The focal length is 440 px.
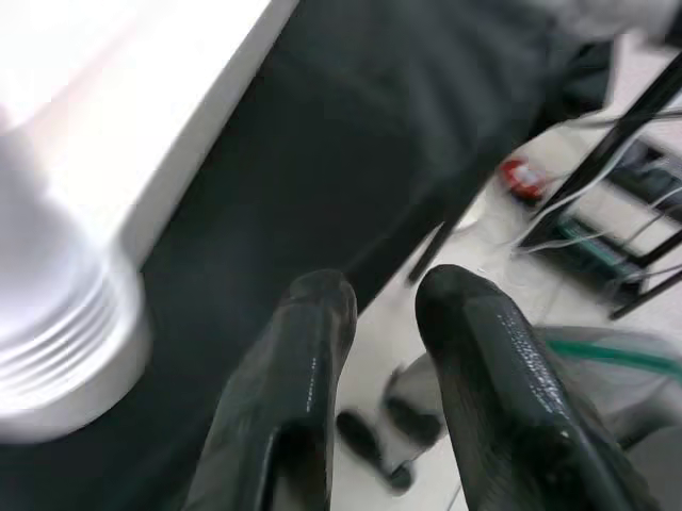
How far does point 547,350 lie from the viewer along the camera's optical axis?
65 mm

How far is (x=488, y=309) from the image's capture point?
0.236 ft

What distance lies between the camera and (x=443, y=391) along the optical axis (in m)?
0.08

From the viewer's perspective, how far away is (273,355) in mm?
64

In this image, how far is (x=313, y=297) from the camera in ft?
0.25

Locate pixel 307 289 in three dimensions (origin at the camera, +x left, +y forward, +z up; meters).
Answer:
(0.007, 0.080, -0.006)

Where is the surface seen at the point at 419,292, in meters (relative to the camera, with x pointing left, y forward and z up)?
(-0.017, 0.098, -0.008)

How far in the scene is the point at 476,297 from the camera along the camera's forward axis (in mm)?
76

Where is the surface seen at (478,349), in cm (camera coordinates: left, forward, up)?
(-2.1, 6.7, -1.5)

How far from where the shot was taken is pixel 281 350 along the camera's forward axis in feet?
0.21

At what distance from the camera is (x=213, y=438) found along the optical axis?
6.1cm

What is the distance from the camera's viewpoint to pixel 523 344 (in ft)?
0.21

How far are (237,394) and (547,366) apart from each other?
0.04m
